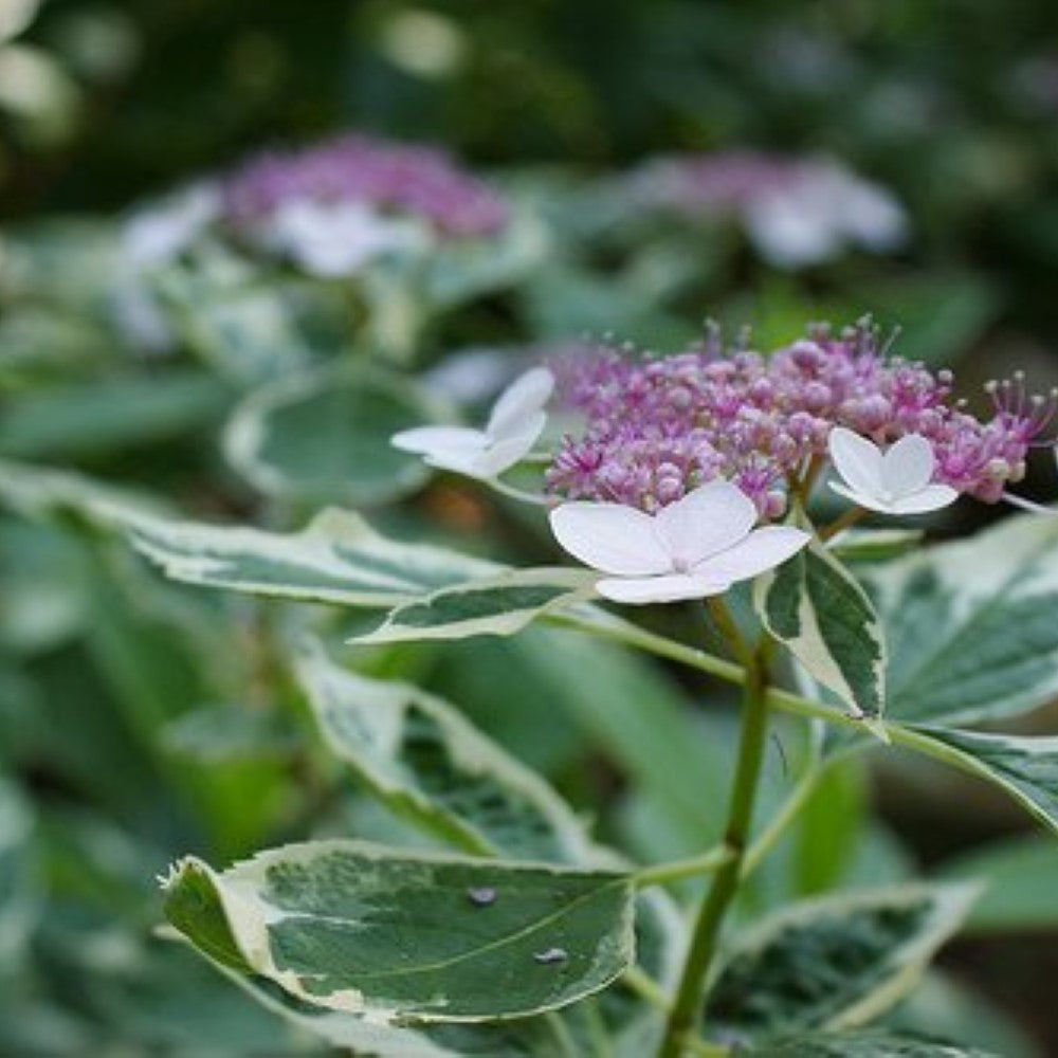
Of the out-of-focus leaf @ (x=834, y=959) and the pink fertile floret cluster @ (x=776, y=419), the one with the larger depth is the out-of-focus leaf.
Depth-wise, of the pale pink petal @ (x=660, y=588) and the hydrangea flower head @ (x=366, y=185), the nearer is the pale pink petal.
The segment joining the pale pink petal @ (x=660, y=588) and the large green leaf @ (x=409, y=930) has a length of 0.069 m.
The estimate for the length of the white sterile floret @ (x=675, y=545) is 0.034 m.
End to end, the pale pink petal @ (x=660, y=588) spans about 0.018 m.
